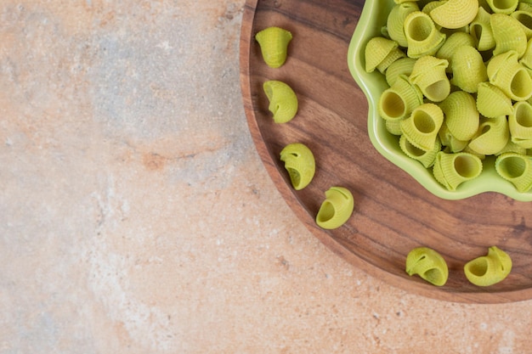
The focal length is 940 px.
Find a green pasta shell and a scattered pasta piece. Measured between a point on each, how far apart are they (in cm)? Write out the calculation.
Green pasta shell: pixel (461, 115), depth ≈ 45.4 cm
Scattered pasta piece: pixel (489, 267), depth ≈ 50.8 cm
Gap in the image plane ≈ 8.4 cm
Depth gap = 50.8 - 45.4 = 5.4 cm
Total distance = √(gap in the image plane² + depth gap²) = √(8.4² + 5.4²) = 10.0 cm
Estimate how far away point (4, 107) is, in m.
0.586
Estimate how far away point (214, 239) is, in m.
0.588
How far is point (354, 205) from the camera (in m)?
0.519
